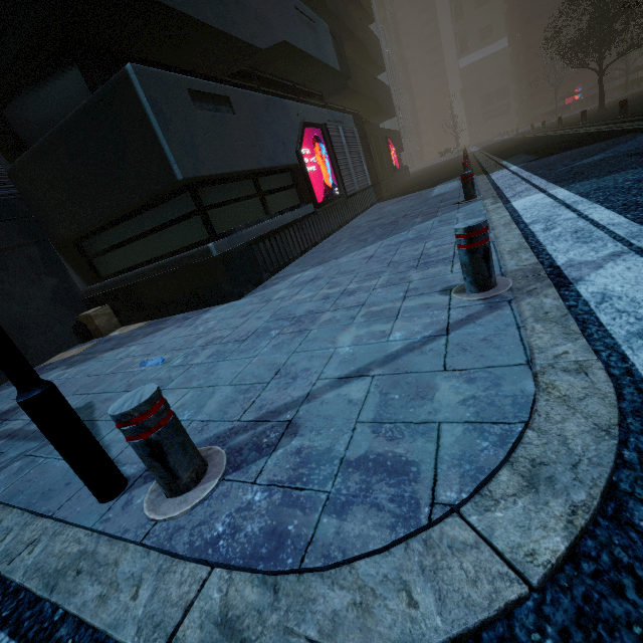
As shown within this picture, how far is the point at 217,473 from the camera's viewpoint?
1669 mm

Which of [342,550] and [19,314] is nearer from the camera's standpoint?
[342,550]

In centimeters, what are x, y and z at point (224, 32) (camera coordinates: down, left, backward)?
(-562, 189, -626)

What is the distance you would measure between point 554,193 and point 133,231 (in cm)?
747

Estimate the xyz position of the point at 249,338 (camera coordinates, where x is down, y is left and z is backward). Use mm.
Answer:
(180, 781, -3494)

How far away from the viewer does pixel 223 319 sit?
15.0ft

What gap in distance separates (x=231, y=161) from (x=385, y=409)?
5.71 meters

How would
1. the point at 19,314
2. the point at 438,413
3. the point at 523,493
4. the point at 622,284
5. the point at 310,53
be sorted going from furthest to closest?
the point at 310,53 > the point at 19,314 > the point at 622,284 > the point at 438,413 > the point at 523,493

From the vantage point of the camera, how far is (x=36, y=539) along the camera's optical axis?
176cm

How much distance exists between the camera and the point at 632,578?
34.5 inches

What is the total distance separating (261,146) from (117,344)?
4.84 m

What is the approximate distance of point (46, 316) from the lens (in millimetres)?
6418

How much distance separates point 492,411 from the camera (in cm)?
146

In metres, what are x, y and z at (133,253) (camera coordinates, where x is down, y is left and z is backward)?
(-1.40, 3.89, -6.63)

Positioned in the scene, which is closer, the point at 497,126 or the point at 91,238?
the point at 91,238

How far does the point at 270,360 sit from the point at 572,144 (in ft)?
41.0

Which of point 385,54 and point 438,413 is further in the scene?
point 385,54

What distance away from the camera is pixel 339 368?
2.27m

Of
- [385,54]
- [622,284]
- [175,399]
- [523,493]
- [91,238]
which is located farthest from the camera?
[385,54]

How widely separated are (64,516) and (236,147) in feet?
20.0

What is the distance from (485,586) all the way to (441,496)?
283 mm

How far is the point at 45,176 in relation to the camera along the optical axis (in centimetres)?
582

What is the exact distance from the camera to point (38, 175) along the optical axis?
588 centimetres
